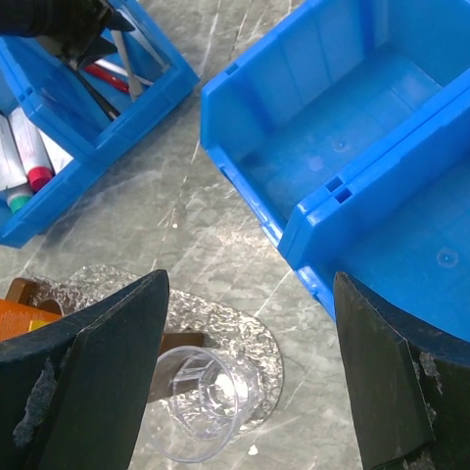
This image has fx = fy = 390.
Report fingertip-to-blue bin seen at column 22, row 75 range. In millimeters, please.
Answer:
409 millimetres
